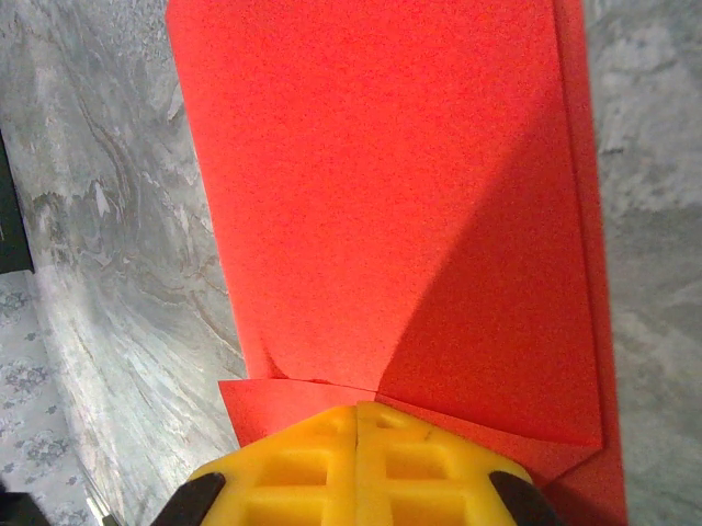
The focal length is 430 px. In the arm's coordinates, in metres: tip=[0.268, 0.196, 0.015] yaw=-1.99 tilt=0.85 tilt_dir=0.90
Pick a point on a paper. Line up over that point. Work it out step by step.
Paper: at (384, 164)
Spot straight below the gripper: (366, 420)
Gap right in the picture ~ 0.007 m
Gap up in the picture ~ 0.056 m
Picture right, in the arm's axes = (cos(yaw), sin(yaw)) = (cos(-1.99), sin(-1.99)) = (-0.407, -0.913)
Picture up, in the arm's axes = (-sin(yaw), cos(yaw)) = (0.913, -0.407)
Move = gap right * picture right + gap up * picture up = 0.007 * (-0.407, -0.913) + 0.056 * (0.913, -0.407) = (0.048, -0.029) m
Target = tip + move = (0.268, 0.196) + (0.048, -0.029) = (0.316, 0.167) m
Length of the move = sqrt(0.048**2 + (-0.029)**2) = 0.056 m
Already lined up (within 0.02 m)? 0.056 >= 0.02, so no
